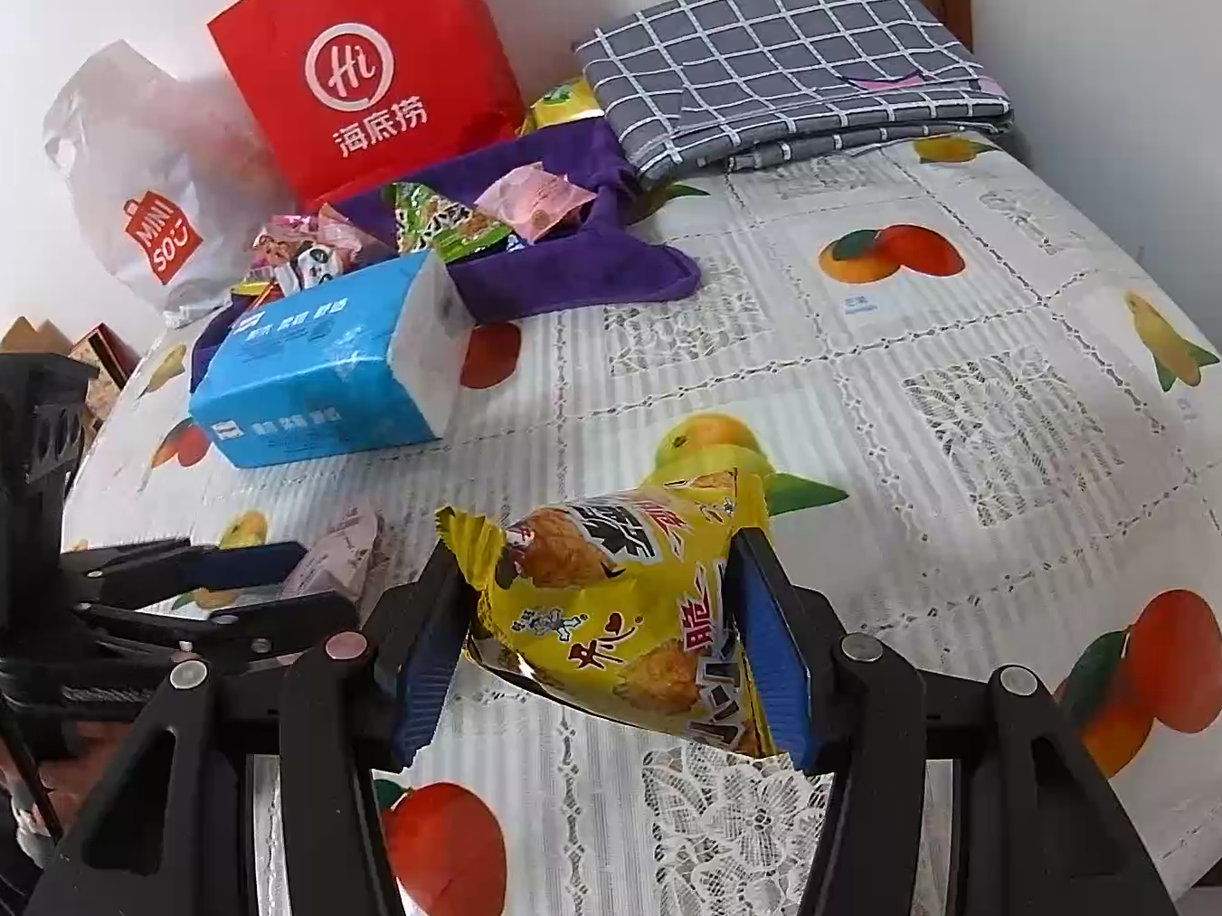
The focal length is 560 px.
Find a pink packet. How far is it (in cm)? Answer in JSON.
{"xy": [530, 199], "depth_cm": 31.9}
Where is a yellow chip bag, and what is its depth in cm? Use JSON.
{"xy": [601, 599], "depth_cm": 9.3}
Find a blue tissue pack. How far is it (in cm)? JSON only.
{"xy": [355, 363], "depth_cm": 22.6}
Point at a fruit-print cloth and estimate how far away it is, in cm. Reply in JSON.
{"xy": [1023, 473], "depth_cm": 15.9}
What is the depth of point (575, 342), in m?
0.279
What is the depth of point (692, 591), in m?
0.099
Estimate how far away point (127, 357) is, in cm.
69.8
